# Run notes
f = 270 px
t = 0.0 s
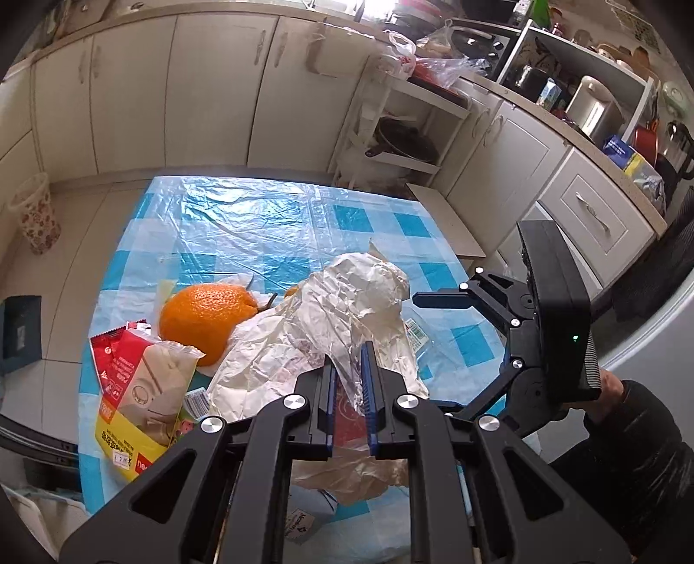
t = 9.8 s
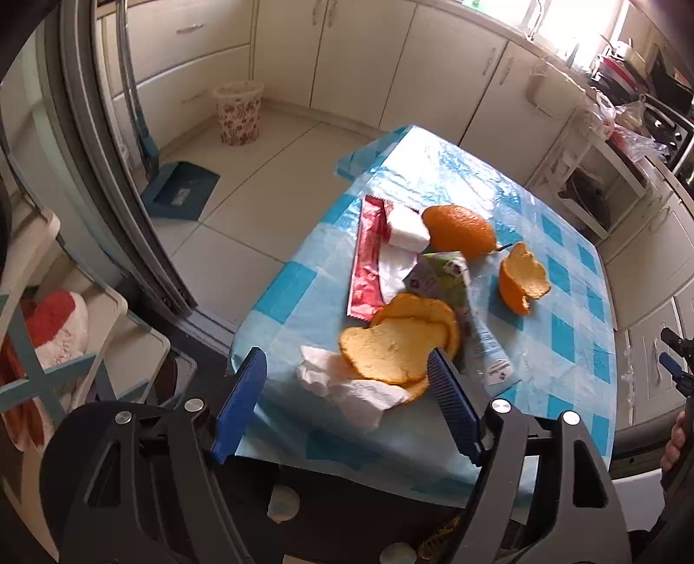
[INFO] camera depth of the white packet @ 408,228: 25.3 cm
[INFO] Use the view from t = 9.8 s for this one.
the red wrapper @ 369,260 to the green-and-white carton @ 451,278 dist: 8.4 cm
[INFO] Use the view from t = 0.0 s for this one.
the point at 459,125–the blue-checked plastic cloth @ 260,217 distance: 93.1 cm
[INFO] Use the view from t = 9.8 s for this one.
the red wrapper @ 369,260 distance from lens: 24.9 cm
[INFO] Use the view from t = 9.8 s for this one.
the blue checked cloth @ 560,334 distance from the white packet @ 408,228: 24.5 cm
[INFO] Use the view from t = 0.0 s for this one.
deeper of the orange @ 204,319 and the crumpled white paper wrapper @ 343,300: the orange
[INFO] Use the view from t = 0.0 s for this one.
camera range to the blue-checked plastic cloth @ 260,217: 34.0 cm
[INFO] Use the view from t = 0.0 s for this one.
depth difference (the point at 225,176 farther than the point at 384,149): 15.4 cm
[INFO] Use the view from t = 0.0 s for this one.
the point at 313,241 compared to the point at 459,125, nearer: the point at 313,241
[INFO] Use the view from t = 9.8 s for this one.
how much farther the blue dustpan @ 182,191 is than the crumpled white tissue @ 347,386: 65.6 cm
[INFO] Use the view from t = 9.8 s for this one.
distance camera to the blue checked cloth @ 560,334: 25.6 cm
